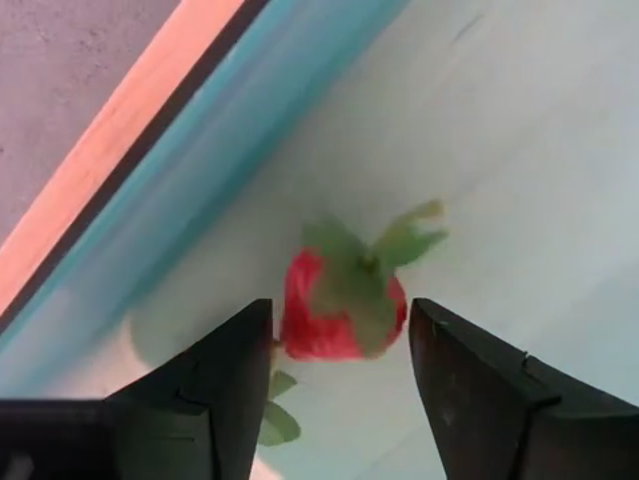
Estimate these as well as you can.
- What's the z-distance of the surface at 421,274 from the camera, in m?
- I'd say 0.129 m.
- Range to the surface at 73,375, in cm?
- Looks like 14.2 cm.
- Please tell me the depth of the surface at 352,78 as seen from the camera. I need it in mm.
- Roughly 115 mm.
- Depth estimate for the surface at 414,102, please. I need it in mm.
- Depth: 116 mm.
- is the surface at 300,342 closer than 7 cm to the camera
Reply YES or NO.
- NO
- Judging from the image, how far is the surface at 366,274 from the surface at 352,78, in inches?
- The distance is about 2.1 in.
